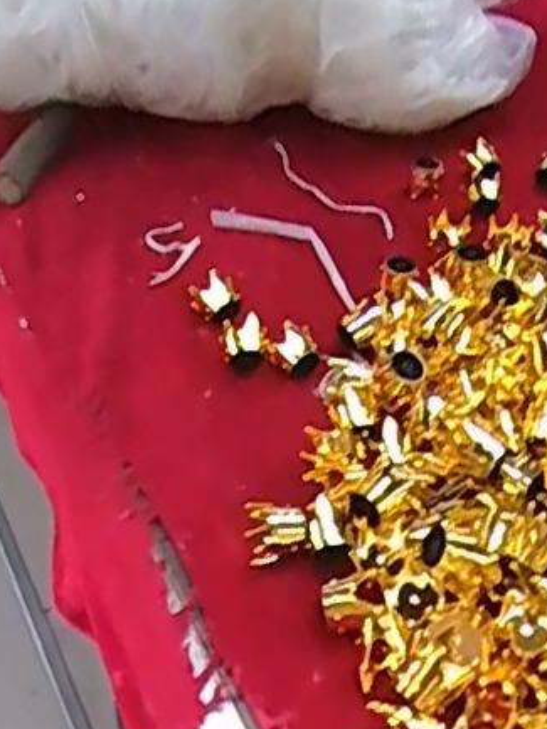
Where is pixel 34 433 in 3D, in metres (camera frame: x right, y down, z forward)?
(-0.144, 0.041, 0.570)

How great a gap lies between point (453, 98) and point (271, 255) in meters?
0.23

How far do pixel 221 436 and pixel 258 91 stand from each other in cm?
34.1

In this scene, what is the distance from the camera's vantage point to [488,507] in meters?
0.46

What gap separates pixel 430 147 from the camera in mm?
752

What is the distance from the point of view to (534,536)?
440 millimetres

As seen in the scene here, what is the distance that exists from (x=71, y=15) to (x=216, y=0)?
105mm

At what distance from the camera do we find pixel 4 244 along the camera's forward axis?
2.117 feet

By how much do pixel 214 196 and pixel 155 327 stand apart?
0.550 feet

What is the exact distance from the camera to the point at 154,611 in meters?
0.44

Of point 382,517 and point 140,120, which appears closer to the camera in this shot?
point 382,517

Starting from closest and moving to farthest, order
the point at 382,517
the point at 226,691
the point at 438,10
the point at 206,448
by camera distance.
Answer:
1. the point at 226,691
2. the point at 382,517
3. the point at 206,448
4. the point at 438,10

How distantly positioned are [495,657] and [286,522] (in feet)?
0.37

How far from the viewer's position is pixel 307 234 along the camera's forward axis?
66.0cm

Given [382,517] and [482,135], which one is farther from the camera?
[482,135]

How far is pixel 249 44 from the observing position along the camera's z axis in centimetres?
68.7

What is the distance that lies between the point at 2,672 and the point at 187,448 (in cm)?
84.1

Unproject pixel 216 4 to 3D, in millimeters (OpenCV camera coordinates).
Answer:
(-41, -260, 674)

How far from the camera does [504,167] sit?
0.73m

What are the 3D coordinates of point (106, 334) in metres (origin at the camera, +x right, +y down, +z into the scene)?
(-0.097, -0.018, 0.546)

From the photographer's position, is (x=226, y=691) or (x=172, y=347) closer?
(x=226, y=691)

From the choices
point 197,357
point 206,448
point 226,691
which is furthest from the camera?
point 197,357

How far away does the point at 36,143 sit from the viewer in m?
0.69
